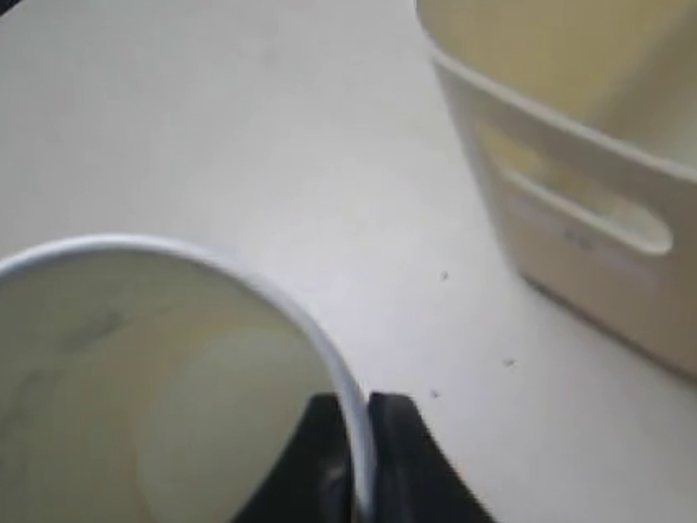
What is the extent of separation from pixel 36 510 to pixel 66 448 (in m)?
0.012

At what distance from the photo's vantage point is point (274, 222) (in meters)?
0.453

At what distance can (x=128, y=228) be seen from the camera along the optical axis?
48.5 cm

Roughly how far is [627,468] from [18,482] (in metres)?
0.249

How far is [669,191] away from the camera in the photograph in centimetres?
22.6

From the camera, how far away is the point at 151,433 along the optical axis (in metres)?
0.167

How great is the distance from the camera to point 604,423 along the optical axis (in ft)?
1.102

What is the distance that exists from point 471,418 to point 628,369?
7.0 centimetres

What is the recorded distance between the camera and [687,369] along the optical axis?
332mm

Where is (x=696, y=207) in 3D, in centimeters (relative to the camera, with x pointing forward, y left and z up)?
(22.5, -9.7, 1.5)

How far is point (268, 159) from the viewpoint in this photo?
18.96 inches

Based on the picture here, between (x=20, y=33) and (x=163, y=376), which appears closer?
(x=163, y=376)

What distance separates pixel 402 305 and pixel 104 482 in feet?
0.818

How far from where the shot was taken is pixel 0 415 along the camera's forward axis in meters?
0.143

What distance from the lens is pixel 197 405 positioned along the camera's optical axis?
16.6cm

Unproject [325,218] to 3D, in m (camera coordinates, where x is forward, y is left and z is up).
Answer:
(0.443, 0.013, 0.023)

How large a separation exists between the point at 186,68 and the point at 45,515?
17.65 inches

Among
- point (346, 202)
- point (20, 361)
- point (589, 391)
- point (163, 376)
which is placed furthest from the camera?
point (346, 202)

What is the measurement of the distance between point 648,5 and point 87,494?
1.221ft

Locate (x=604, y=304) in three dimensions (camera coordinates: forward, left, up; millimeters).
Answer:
(333, -106, -18)

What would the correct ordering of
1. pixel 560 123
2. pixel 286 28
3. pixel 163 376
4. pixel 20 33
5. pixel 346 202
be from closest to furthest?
pixel 163 376 → pixel 560 123 → pixel 346 202 → pixel 286 28 → pixel 20 33

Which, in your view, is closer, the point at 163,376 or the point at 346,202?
the point at 163,376

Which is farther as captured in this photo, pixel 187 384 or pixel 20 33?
pixel 20 33
